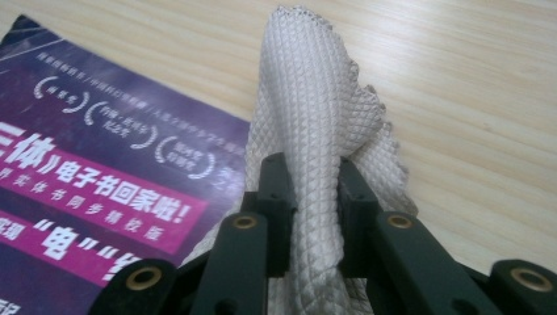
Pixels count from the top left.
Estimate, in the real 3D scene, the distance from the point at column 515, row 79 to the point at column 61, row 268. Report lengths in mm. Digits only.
228

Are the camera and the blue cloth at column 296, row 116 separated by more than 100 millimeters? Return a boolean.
Blue cloth not visible.

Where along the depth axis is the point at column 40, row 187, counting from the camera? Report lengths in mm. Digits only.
122

